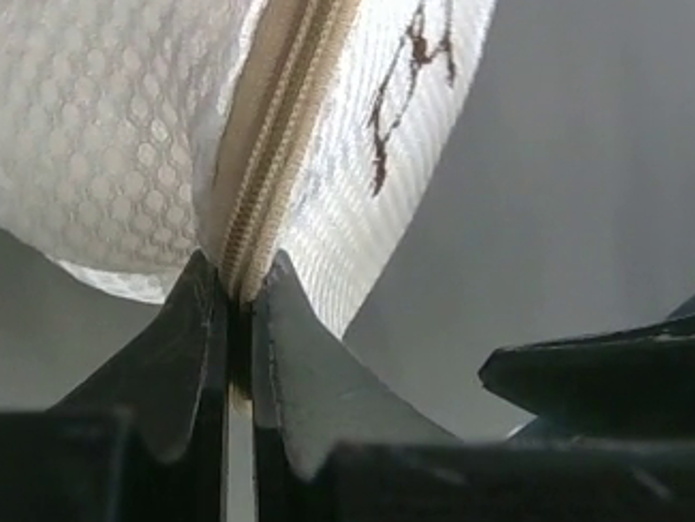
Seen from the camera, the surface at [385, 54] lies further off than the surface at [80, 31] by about 0.048 m.
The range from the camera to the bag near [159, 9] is 0.115 m.
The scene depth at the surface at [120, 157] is 0.129 m.
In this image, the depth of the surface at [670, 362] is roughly 0.223 m.
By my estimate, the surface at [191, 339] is 0.100 m from the camera.
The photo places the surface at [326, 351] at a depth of 0.099 m.
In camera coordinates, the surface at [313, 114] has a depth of 0.111 m.
